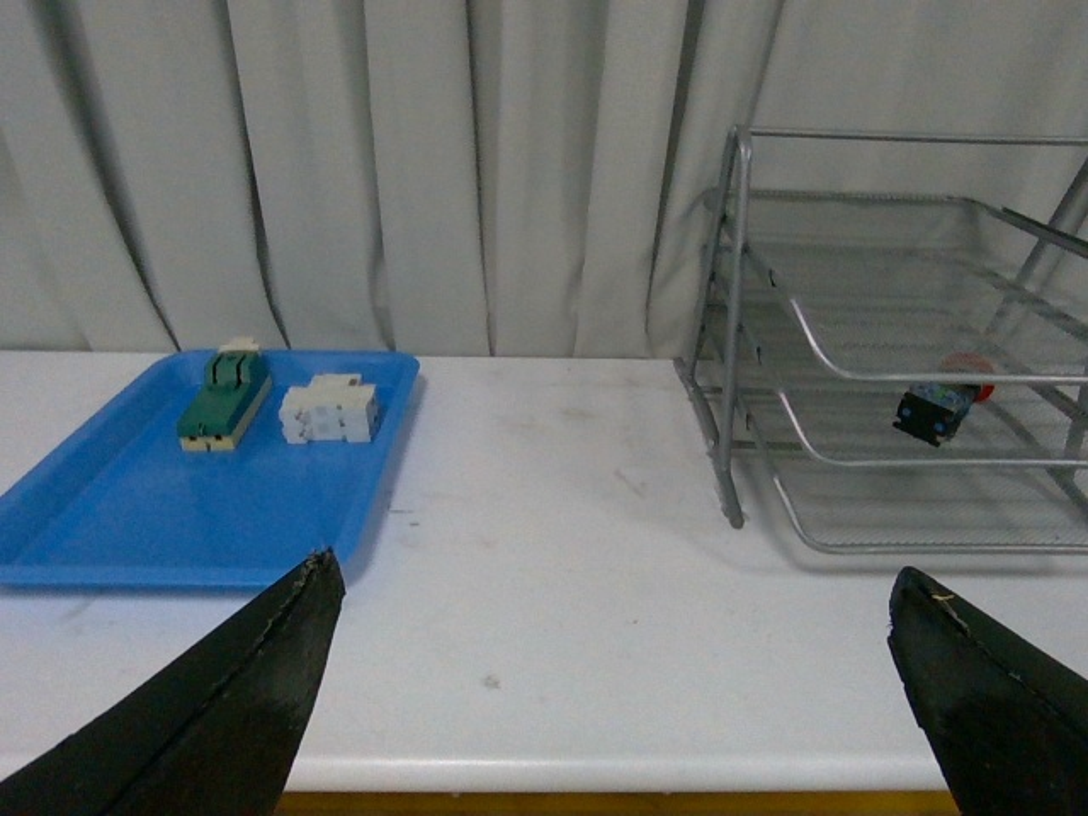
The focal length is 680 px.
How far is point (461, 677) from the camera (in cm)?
39.4
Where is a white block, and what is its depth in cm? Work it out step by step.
Location: (332, 410)
Edges: (279, 410), (378, 407)
Size in the image = √((378 - 279)² + (410 - 407)²) = 99 px
Actual size ≈ 8.3 cm
Distance from the camera = focal length · actual size / size in the image = 680 · 8.3 / 99 = 57.0 cm
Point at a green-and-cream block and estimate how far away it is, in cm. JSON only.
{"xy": [226, 407], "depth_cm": 59.3}
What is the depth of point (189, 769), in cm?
6.6
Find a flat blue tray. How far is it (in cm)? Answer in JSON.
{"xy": [155, 512], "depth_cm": 51.8}
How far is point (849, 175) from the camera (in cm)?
63.2
